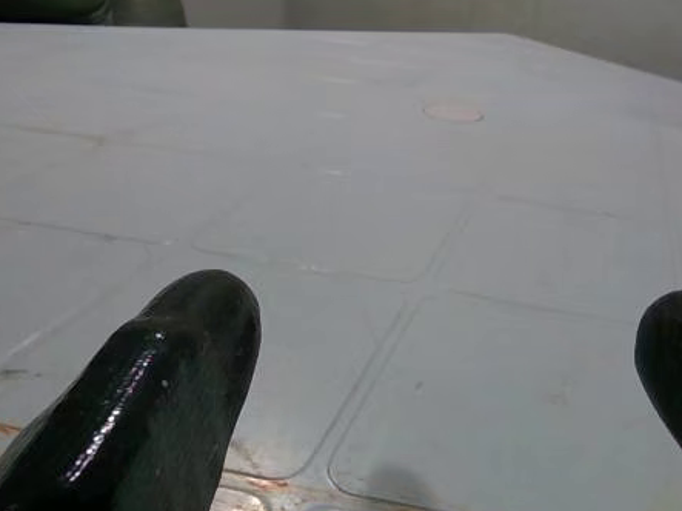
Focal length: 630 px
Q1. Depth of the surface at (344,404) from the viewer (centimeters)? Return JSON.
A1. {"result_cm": 20.0}

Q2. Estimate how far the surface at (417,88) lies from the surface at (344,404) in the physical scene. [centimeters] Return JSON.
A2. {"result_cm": 43.5}

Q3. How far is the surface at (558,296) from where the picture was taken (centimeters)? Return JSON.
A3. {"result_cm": 26.3}

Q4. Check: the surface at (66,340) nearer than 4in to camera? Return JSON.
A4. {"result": false}

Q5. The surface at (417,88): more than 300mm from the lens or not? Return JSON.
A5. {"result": true}

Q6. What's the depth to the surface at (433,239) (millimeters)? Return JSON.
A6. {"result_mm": 305}

